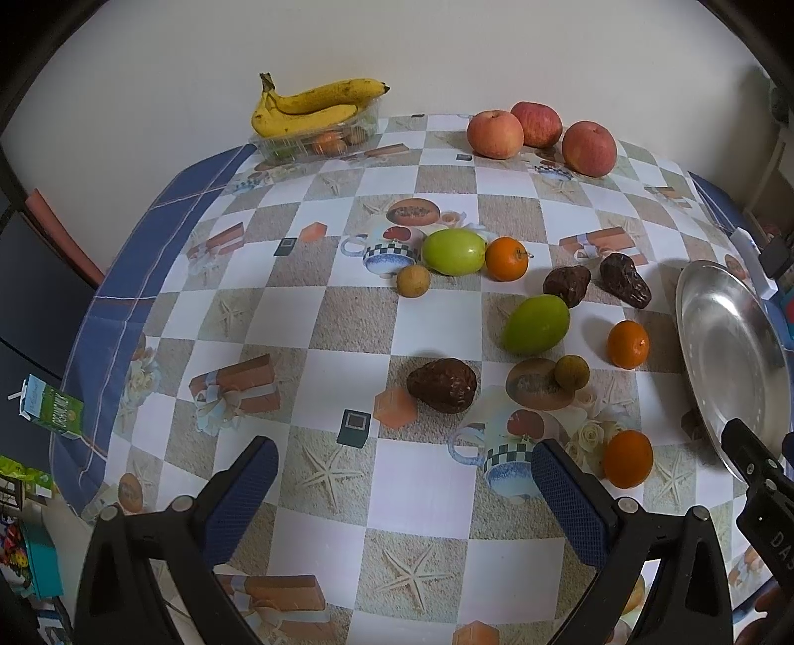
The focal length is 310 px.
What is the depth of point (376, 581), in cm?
15.3
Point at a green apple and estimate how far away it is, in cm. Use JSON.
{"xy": [539, 323], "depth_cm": 18.5}
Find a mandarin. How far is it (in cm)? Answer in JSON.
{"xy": [629, 453], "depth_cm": 14.0}
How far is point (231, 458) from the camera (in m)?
0.197
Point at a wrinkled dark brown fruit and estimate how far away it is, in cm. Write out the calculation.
Position in the image: (445, 384)
Edge pixels: (416, 369), (473, 398)
Span in pixels = sqrt((473 - 416)**2 + (398 - 369)**2) = 64 px
True span ~ 4.0 cm
Distance from the camera = focal length * true span / span in pixels = 310 * 4.0 / 64 = 19.4 cm
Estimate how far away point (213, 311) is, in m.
0.261
